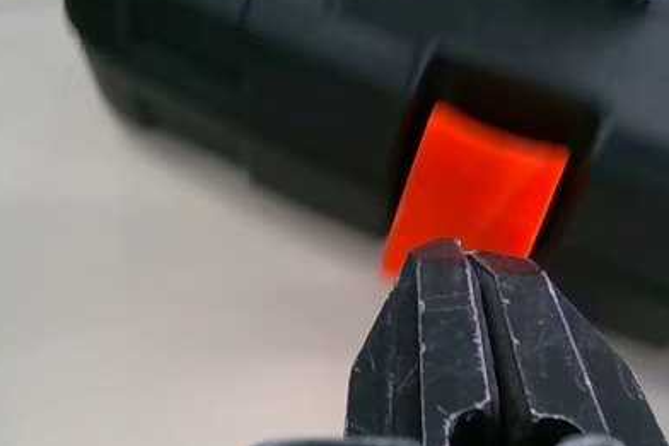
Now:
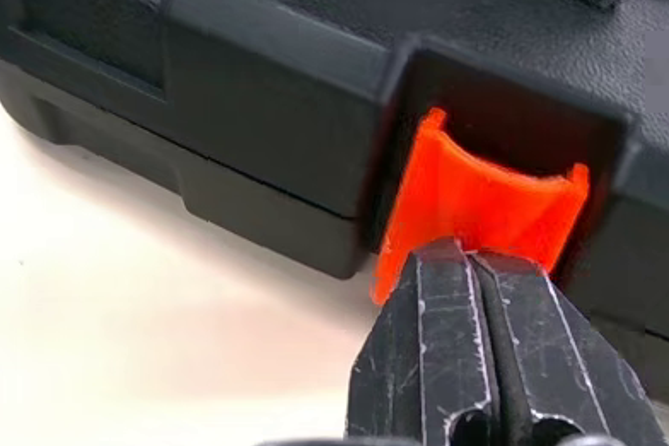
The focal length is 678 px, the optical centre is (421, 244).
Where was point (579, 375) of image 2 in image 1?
on the gripper
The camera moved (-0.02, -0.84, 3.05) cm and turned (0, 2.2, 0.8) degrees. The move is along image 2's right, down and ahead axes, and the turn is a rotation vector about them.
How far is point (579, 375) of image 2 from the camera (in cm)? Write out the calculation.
In image 1: it moves with the camera, so can't triangulate
Estimated depth ≈ 6.5 cm
